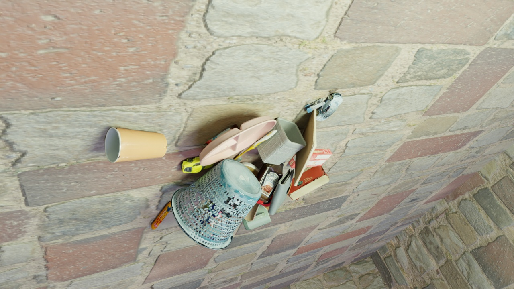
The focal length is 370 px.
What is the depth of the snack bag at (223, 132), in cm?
99.7
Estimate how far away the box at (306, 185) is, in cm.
141.3
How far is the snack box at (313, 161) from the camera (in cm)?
131.2
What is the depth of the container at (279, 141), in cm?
107.9
